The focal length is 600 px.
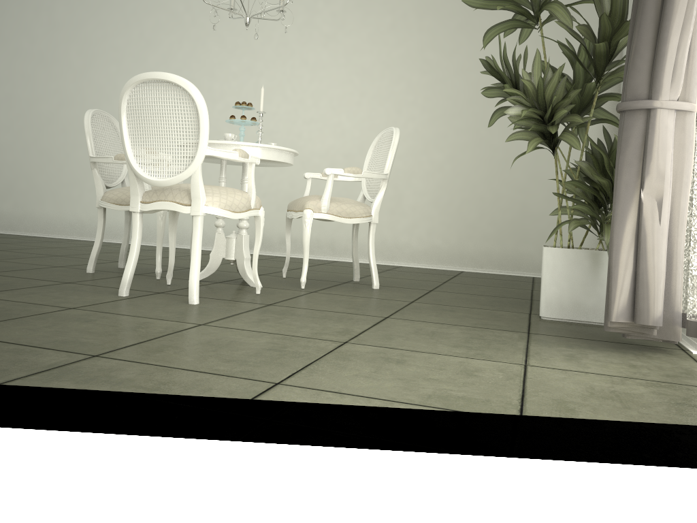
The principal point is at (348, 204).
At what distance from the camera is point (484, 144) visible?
5.54 meters

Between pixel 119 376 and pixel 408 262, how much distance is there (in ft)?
14.2

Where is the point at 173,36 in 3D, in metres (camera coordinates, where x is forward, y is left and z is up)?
(6.59, 1.92, 1.84)

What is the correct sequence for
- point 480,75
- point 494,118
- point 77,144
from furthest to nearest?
point 77,144 → point 480,75 → point 494,118

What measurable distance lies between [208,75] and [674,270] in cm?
526

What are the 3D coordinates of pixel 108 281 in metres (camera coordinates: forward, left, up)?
(3.42, 1.36, -0.44)

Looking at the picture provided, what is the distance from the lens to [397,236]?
576 centimetres

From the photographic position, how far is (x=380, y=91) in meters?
5.86

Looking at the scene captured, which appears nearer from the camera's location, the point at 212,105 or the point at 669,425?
the point at 669,425

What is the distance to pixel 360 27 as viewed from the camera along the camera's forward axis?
19.5 ft

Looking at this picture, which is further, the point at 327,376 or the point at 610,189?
the point at 610,189

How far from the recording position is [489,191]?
18.1 ft

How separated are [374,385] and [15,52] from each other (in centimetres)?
733

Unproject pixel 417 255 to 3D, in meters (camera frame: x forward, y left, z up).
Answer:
(5.69, -0.65, -0.48)

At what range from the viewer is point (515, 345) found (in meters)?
2.26

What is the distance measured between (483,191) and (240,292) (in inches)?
117

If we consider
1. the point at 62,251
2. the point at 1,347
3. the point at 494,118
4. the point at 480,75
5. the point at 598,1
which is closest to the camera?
the point at 1,347

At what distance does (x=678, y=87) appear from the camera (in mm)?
2183

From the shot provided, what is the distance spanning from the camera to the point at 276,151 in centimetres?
349

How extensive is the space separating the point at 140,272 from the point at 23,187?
13.4 ft

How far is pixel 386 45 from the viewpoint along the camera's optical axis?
586 cm

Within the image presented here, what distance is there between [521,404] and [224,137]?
7.95ft
